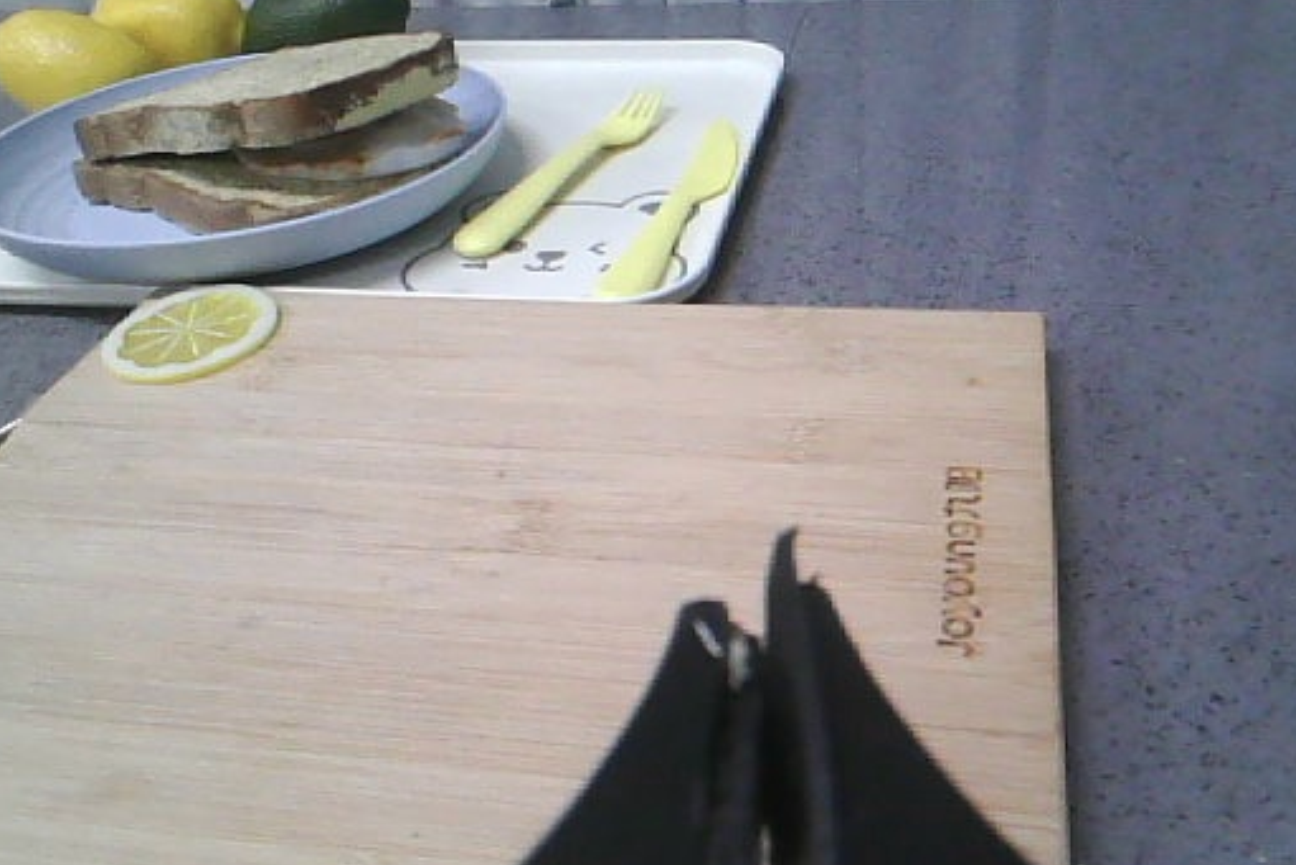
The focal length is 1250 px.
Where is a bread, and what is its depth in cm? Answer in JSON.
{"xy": [290, 97], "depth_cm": 46.8}
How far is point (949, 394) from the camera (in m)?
0.380
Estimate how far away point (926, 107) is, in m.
0.605
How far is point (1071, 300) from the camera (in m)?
0.450
